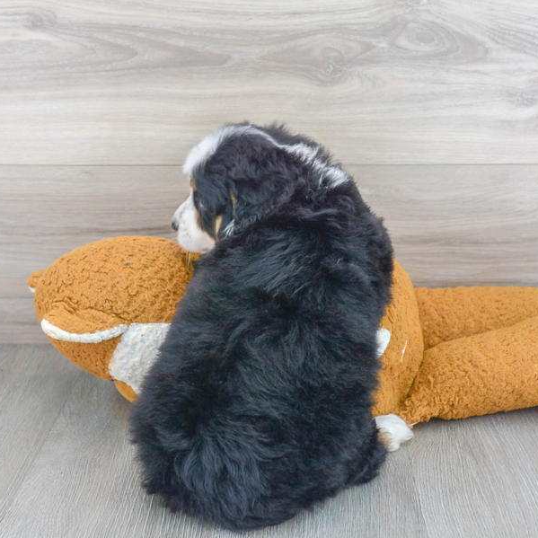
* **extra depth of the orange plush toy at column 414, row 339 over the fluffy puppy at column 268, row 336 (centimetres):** 14
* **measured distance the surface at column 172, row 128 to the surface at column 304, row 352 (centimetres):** 34
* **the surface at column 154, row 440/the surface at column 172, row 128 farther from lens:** surface at column 172, row 128
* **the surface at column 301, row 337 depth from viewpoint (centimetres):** 57
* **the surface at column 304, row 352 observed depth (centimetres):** 57
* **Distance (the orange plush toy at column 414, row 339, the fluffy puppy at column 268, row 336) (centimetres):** 19
